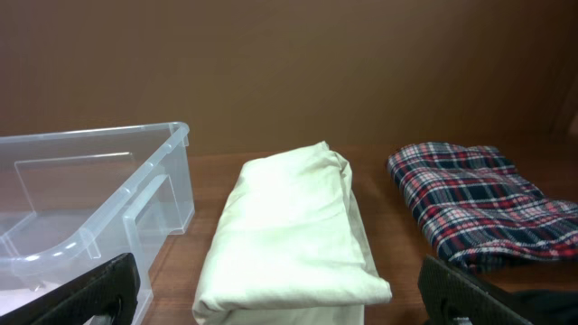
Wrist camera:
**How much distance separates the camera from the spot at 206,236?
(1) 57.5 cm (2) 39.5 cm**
(2) 39.5 cm

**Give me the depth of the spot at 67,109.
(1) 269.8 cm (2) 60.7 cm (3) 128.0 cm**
(2) 60.7 cm

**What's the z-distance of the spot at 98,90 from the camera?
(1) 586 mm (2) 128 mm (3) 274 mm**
(1) 586 mm

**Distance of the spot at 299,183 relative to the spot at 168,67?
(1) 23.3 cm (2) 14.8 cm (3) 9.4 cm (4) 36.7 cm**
(4) 36.7 cm

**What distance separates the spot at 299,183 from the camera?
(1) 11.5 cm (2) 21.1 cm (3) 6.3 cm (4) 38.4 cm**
(4) 38.4 cm

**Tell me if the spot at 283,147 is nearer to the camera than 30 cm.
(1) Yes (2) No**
(2) No

